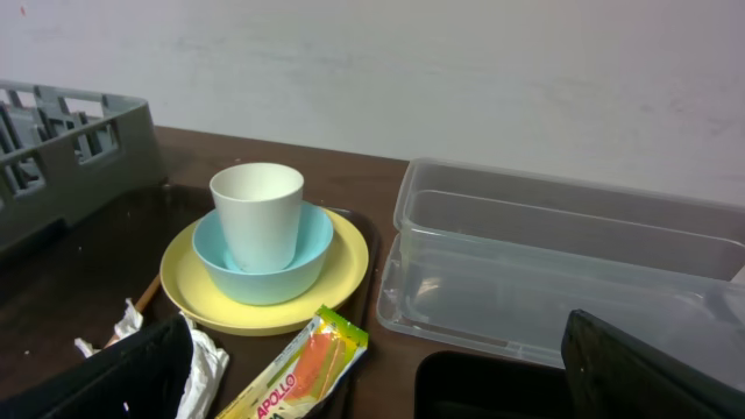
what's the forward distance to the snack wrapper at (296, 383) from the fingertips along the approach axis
roughly 10.4 centimeters
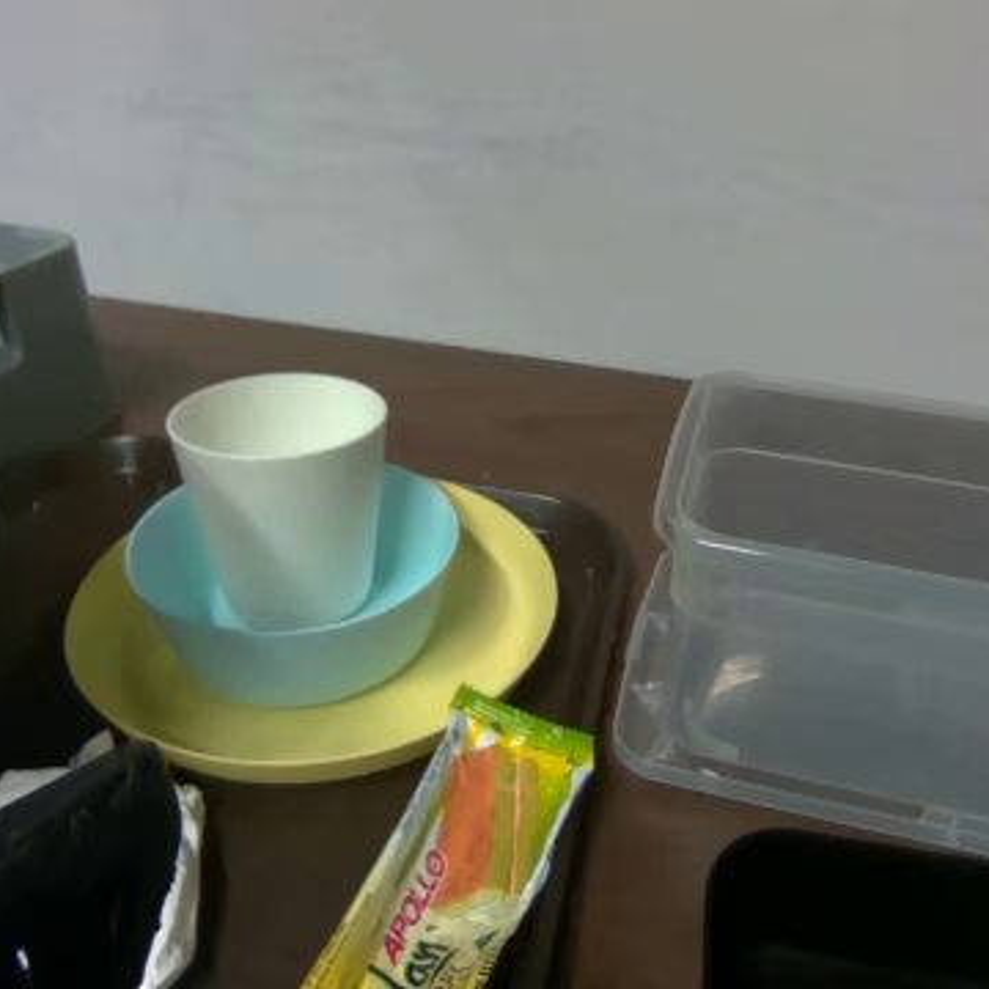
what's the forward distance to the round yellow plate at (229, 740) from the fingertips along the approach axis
roughly 16.7 centimeters
